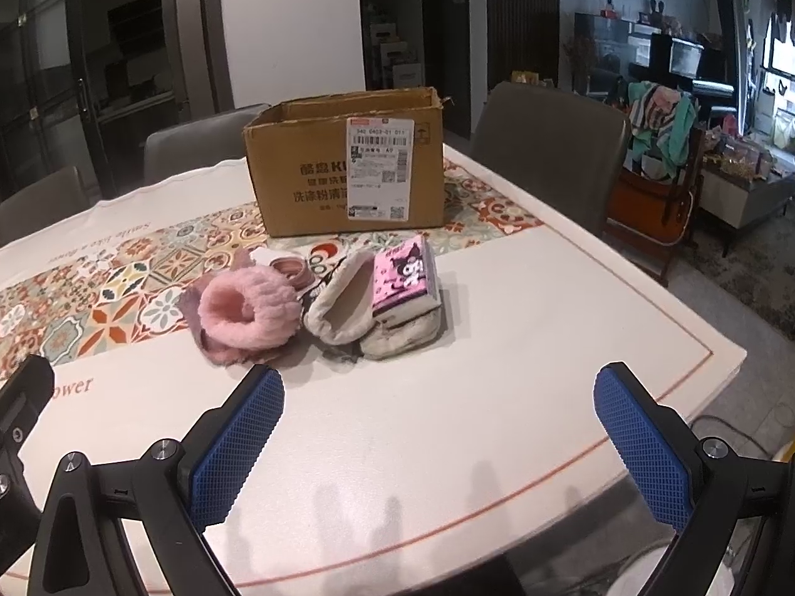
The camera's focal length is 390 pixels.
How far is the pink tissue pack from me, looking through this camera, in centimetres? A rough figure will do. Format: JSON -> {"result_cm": 31}
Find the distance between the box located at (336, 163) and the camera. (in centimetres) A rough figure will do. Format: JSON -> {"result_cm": 42}
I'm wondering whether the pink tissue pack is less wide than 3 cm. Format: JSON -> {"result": false}
